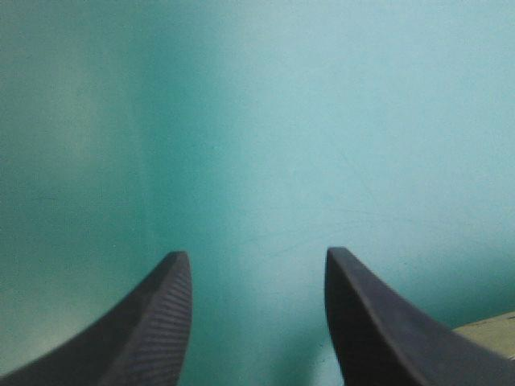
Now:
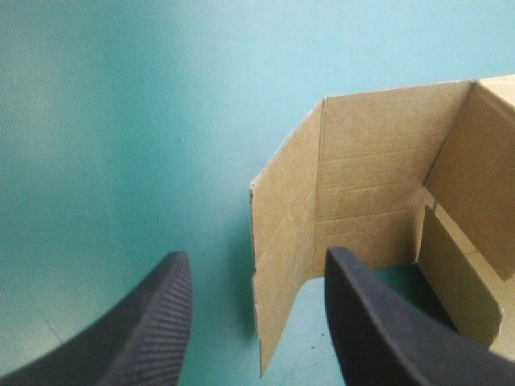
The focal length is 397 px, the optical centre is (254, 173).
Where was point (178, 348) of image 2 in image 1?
on the gripper
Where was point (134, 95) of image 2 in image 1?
[177, 102]
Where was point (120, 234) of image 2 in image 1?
[154, 223]
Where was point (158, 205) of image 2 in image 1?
[189, 200]
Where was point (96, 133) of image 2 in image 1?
[141, 133]
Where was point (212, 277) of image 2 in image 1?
[232, 268]
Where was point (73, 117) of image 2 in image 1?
[123, 118]
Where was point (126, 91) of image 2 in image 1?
[170, 98]
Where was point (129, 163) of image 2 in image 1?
[167, 161]
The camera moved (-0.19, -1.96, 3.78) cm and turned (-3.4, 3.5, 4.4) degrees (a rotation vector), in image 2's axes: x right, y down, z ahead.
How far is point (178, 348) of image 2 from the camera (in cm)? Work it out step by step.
Match in image 1: it moves with the camera, so can't triangulate
Depth by eye ≈ 10.2 cm
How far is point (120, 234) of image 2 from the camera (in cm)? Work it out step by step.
Match in image 1: (154, 223)
Lens distortion: small
Without the rotation = (154, 223) rotated by (3.4, -3.5, -4.4) degrees = (132, 208)
Disparity in y = 208 - 234 = -26 px
Pixels from centre = 208 - 173 = 35 px
Depth = (focal length * move down - pixels from centre * move ahead) / disparity = (397 * (-1.96) - 35 * 3.78) / (-26) = (-778.12 - 132.3) / (-26) = -910.42 / (-26) = 35.0 cm
